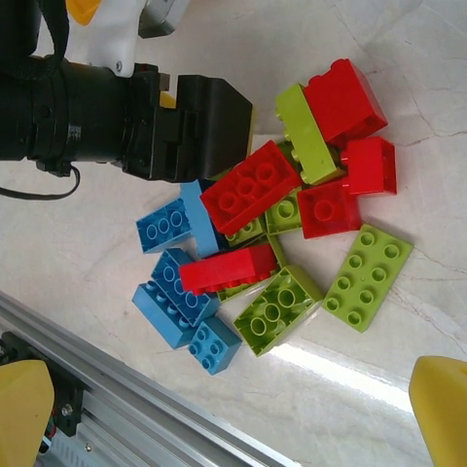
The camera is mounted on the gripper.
Question: My fingers vs the lime brick at (377,255): how far apart, left to right? Roughly is fine. Say it as you would aloud.
Answer: right: nine centimetres

Question: fingertips to the red lego at (265,177), forward component along the tool axis only? Roughly is fine. Say it as you would aloud.
Answer: eighteen centimetres

Question: Approach-axis distance from fingertips to the lime brick at (377,255), please. Roughly is fine. Say it as you would aloud.
Answer: fourteen centimetres

Question: Do I correct left or right to get aligned with the red lego at (265,177)?
Answer: right

